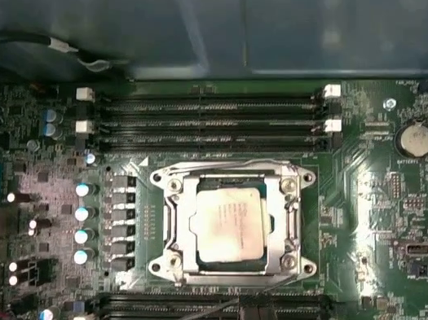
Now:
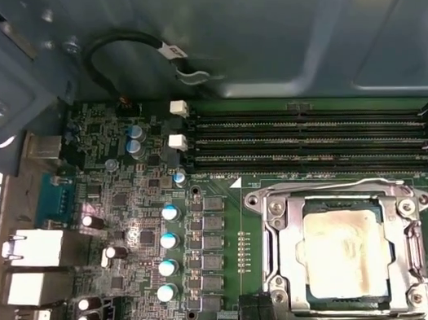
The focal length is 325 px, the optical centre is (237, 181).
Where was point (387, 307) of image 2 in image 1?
[263, 269]
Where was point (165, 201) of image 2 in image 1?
[82, 178]
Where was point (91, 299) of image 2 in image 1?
[21, 262]
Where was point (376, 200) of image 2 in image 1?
[263, 179]
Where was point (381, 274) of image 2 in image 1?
[261, 242]
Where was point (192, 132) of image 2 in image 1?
[99, 117]
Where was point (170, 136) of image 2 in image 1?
[77, 122]
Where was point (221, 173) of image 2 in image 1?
[130, 152]
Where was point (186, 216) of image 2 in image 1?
[100, 191]
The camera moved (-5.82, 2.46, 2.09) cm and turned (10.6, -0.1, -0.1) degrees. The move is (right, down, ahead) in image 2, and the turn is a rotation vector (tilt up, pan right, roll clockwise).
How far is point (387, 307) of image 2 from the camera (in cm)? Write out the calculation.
In image 1: (263, 269)
Lens distortion: small
Without the rotation = (263, 269) rotated by (-10.6, 0.1, 0.1) degrees = (265, 338)
Disparity in x = 265 - 387 = -122 px
Pixels from centre = 265 - 237 = 28 px
Depth = (focal length * move right - pixels from centre * move ahead) / disparity = (325 * (-5.82) - 28 * 2.09) / (-122) = (-1891.5 - 58.52) / (-122) = -1950.02 / (-122) = 16.0 cm
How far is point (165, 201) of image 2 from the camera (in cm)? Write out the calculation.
In image 1: (82, 178)
Lens distortion: small
Without the rotation = (82, 178) rotated by (-10.6, 0.1, 0.1) degrees = (80, 238)
Disparity in x = 80 - 165 = -85 px
Pixels from centre = 80 - 237 = -157 px
Depth = (focal length * move right - pixels from centre * move ahead) / disparity = (325 * (-5.82) - (-157) * 2.09) / (-85) = (-1891.5 - (-328.13)) / (-85) = -1563.37 / (-85) = 18.4 cm
